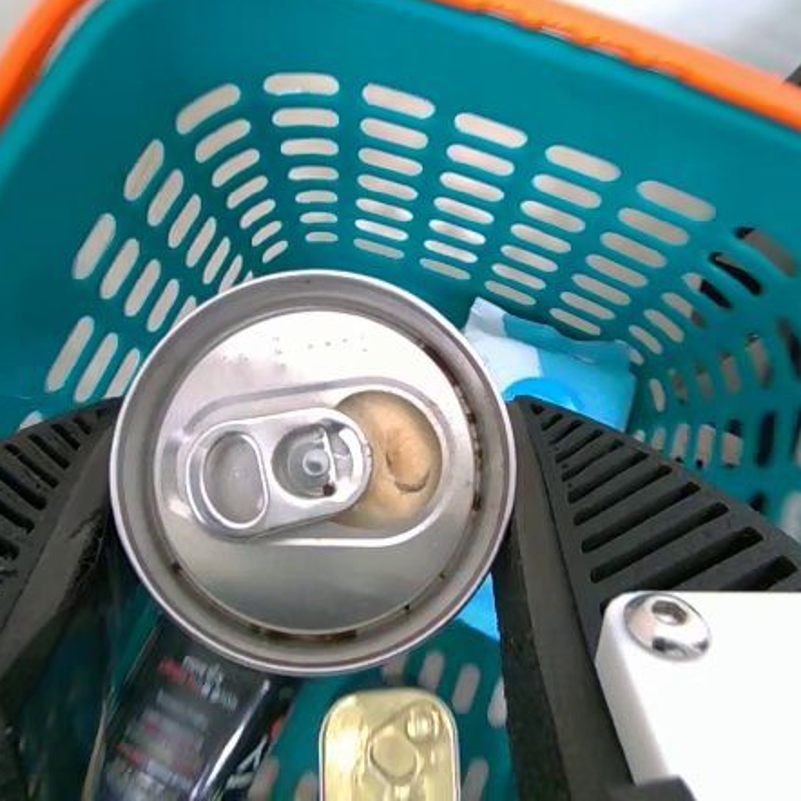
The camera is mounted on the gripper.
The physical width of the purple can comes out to 0.057 m.
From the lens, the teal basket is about 0.216 m away.
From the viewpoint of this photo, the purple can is 0.107 m away.
